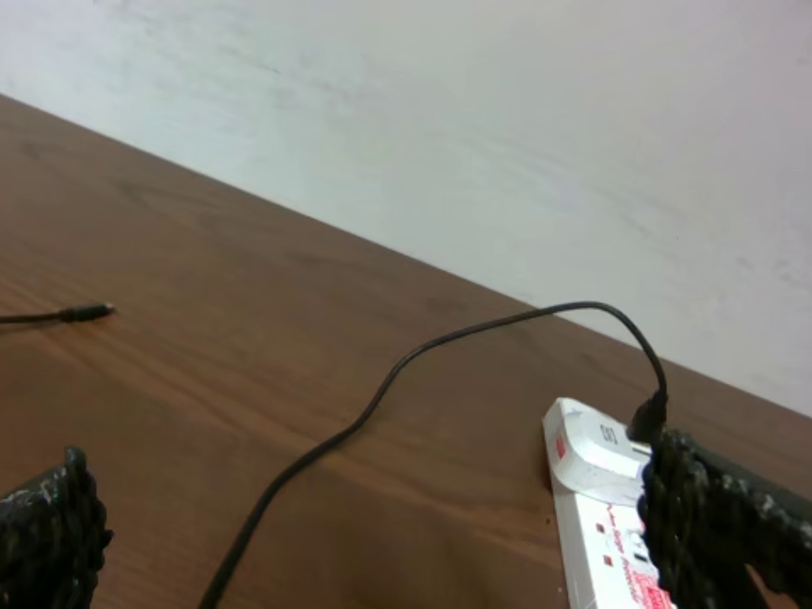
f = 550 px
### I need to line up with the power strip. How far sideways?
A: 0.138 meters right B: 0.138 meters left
A: 0.138 meters right

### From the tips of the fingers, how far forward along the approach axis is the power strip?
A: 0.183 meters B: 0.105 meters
A: 0.183 meters

